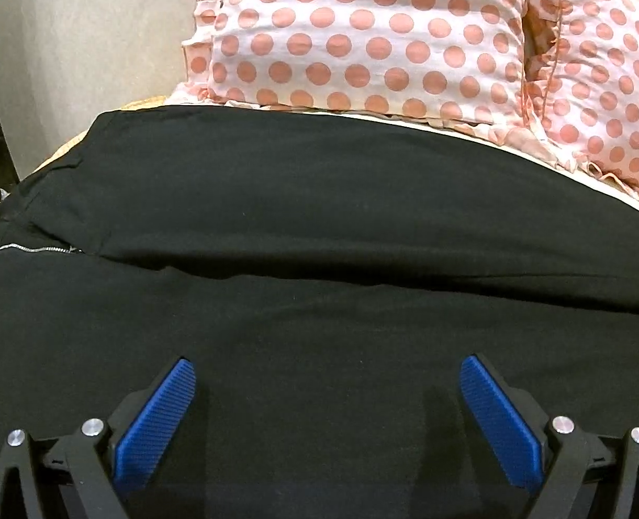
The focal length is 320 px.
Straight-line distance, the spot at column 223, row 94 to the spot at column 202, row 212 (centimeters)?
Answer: 26.7 cm
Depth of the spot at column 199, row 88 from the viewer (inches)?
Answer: 15.0 in
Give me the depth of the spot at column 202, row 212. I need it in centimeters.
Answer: 17.7 cm
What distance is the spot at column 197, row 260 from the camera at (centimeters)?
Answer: 15.8 cm
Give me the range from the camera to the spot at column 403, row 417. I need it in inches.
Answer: 4.3 in
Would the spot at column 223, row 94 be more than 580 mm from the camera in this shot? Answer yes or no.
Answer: no
